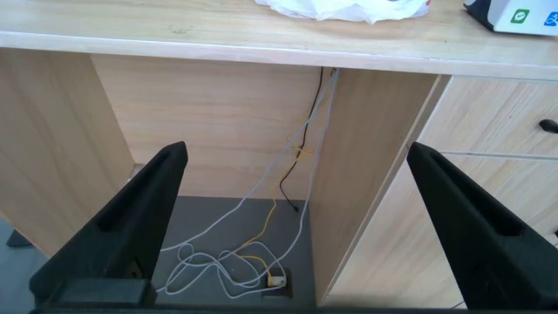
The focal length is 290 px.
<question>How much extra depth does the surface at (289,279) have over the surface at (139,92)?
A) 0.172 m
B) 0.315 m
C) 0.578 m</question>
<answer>A</answer>
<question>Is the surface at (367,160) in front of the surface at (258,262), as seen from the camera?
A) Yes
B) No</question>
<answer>A</answer>
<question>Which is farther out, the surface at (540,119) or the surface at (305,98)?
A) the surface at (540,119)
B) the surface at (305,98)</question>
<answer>B</answer>
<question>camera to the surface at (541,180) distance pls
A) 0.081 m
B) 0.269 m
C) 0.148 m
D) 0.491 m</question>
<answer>D</answer>
